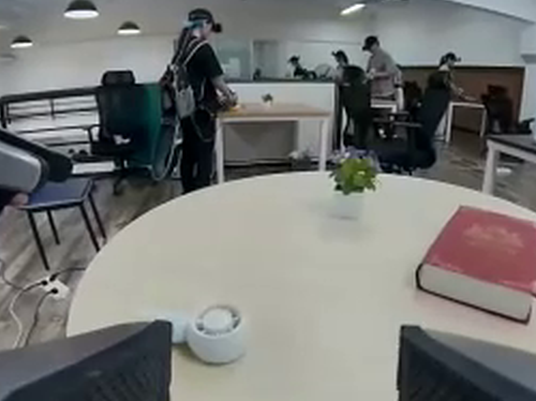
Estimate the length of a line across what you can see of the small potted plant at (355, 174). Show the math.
Physical size: about 14.8 cm
Opposite edges: (342, 215), (363, 152)
Size in the image = sqrt((363 - 342)^2 + (215 - 152)^2) = 66 px
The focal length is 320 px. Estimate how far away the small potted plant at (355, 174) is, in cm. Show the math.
Distance = focal length * physical size / size in the image = 320 * 14.8 / 66 = 71.8 cm
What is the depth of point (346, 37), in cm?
563.0
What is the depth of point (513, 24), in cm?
483.1
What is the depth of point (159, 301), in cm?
43.9
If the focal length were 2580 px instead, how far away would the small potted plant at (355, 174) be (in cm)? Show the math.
Distance = focal length * physical size / size in the image = 2580 * 14.8 / 66 = 578.5 cm
